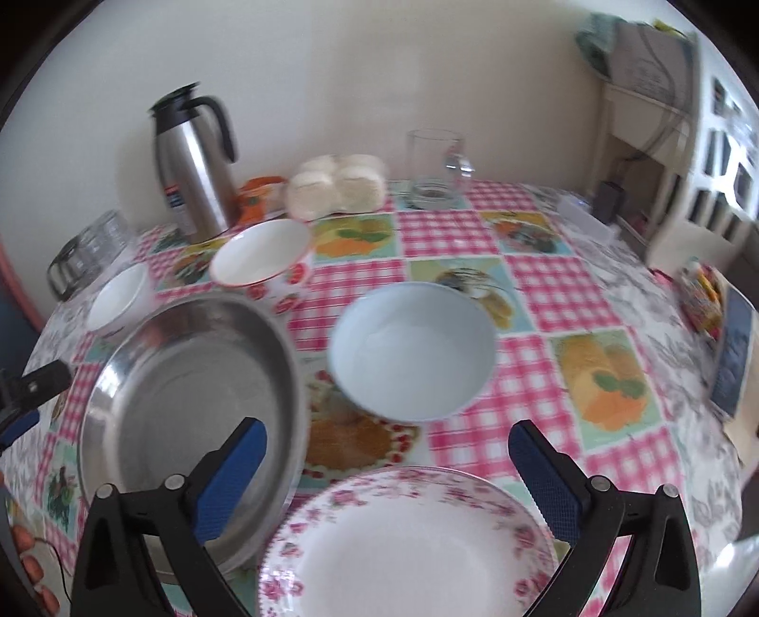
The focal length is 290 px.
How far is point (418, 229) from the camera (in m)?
0.368
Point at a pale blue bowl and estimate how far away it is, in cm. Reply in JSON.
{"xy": [411, 351], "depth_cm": 22.3}
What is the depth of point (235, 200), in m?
0.423
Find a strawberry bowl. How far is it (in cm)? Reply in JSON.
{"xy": [260, 257], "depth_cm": 30.8}
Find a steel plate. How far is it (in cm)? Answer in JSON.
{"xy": [189, 403], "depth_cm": 19.5}
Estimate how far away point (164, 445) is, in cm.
17.2
